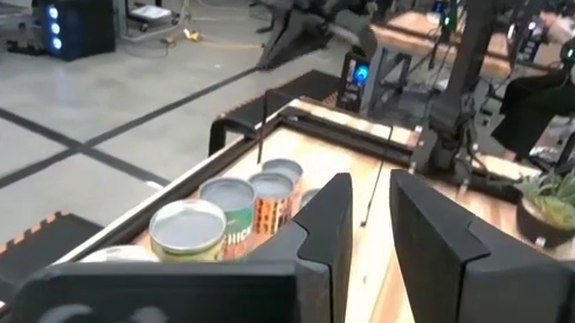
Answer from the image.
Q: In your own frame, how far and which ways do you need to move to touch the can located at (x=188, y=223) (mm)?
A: The move is 149mm to the left, 157mm down and 206mm forward.
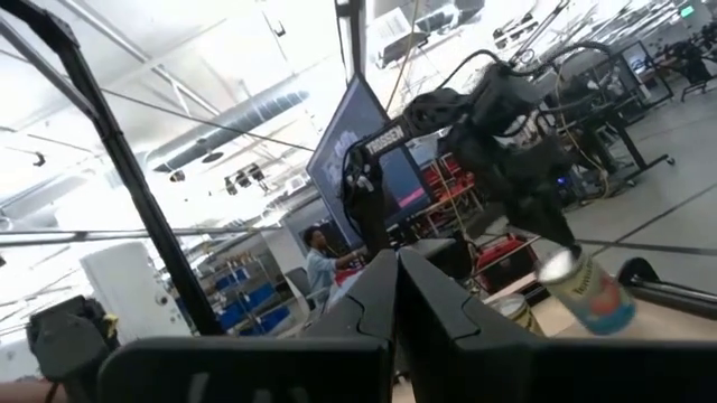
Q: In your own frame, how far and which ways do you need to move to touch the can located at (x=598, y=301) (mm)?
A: The move is 272mm to the right, 206mm down and 269mm forward.
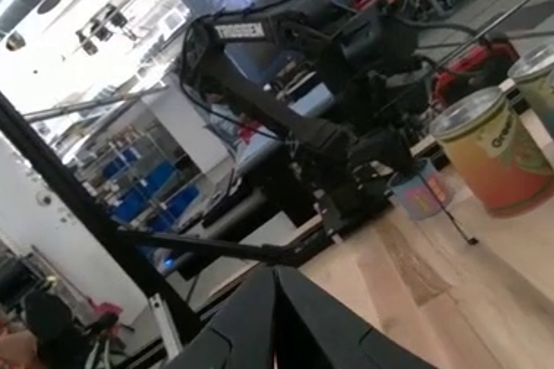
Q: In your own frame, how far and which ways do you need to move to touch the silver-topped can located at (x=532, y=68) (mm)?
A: The move is 255mm to the right, 26mm up and 337mm forward.
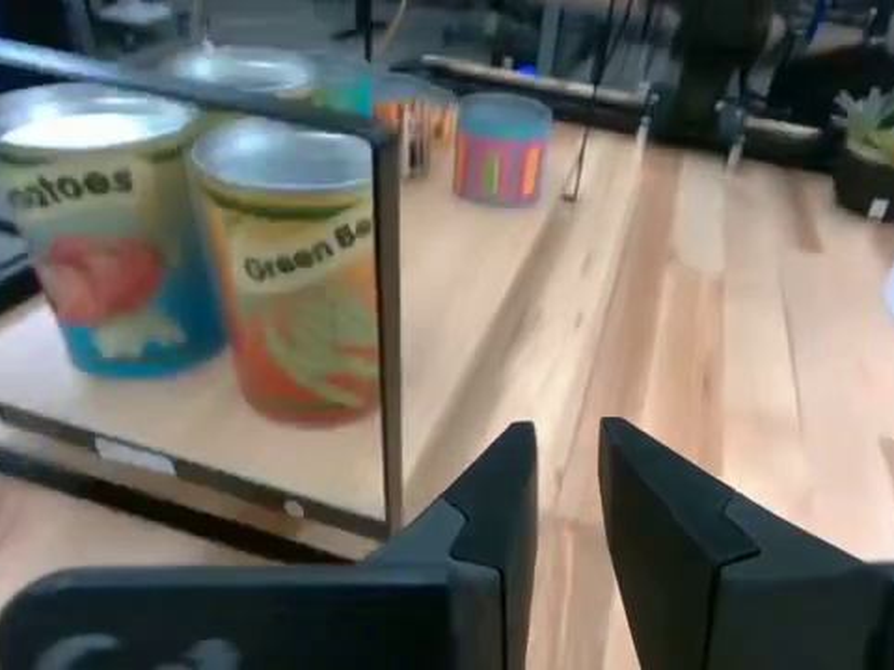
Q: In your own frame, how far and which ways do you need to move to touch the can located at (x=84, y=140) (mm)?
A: The move is 149mm to the left, 51mm up and 108mm forward.
